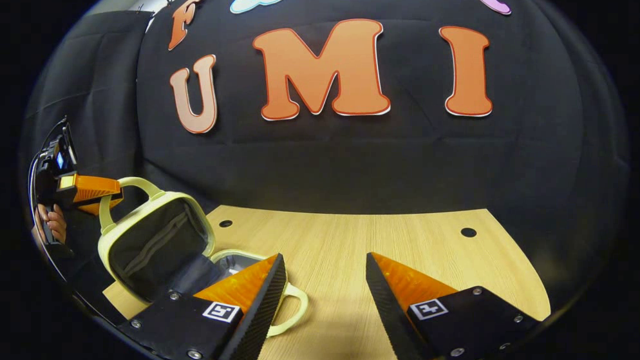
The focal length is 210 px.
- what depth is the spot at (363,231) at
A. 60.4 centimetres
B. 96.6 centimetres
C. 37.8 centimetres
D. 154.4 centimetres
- A. 60.4 centimetres
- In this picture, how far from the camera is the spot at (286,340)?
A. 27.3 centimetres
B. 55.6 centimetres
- A. 27.3 centimetres
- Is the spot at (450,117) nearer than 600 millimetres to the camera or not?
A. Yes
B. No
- A. Yes
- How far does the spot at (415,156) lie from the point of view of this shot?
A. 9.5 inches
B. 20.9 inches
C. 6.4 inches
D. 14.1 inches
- B. 20.9 inches
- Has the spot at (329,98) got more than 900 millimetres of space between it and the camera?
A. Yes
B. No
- B. No
